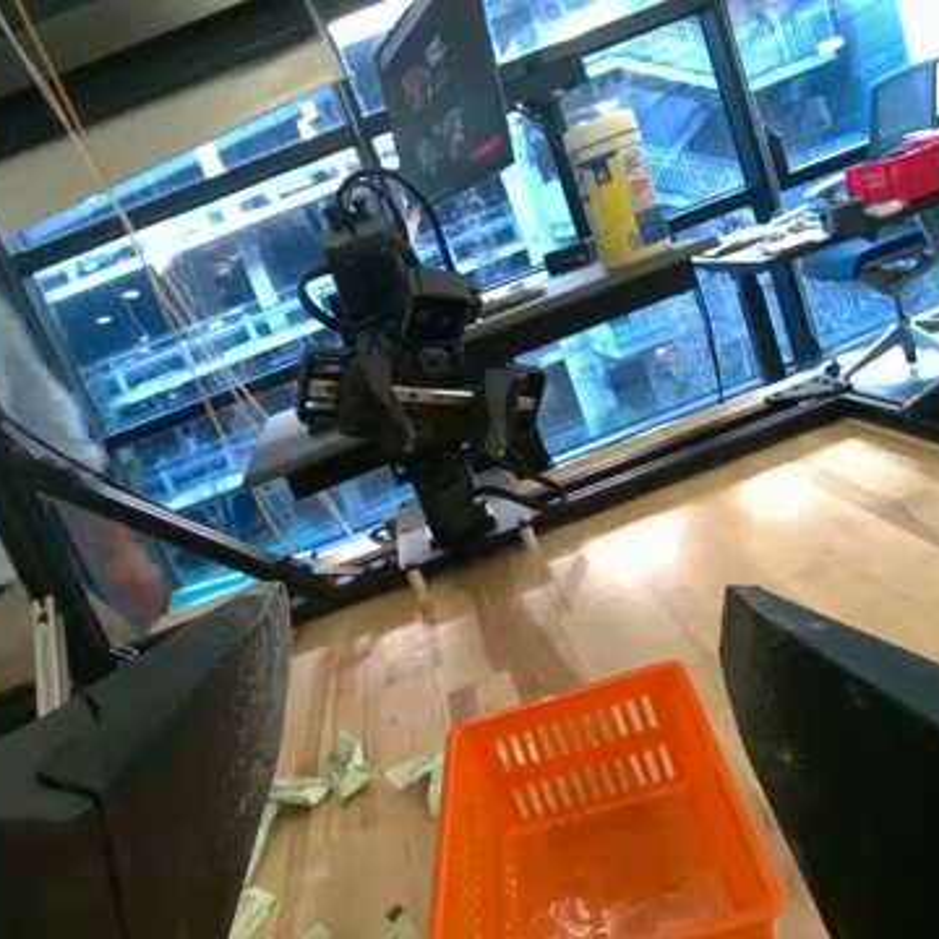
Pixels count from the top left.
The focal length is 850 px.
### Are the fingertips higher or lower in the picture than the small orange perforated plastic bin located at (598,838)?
Higher.

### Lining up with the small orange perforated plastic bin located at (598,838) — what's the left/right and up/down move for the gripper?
Right by 6.2 centimeters, down by 22.2 centimeters.

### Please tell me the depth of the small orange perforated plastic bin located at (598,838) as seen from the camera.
Approximately 36.5 centimeters.

